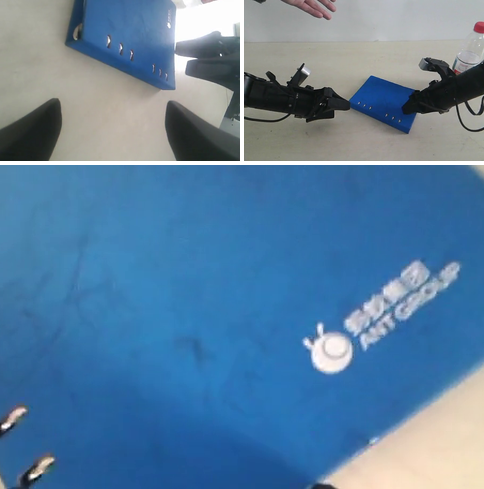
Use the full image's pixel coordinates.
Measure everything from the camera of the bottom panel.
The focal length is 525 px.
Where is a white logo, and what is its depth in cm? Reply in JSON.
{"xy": [329, 351], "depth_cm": 13.1}
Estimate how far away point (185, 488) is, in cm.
14.2
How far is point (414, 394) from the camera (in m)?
0.122
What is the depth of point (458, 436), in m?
0.134
